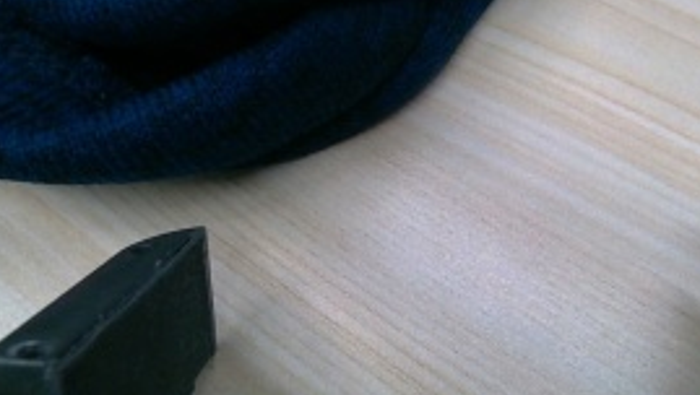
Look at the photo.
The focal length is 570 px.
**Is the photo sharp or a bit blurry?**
The photo is a bit blurry, with soft detail throughout.

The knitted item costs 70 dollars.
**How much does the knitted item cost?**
The knitted item costs 70 dollars.

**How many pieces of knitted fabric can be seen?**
One piece of knitted fabric can be seen.

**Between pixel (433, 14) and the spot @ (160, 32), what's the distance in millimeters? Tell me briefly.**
63 mm or so.

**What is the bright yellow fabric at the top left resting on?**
The fabric is dark blue, not bright yellow, and it rests on a light surface with a wood grain pattern.

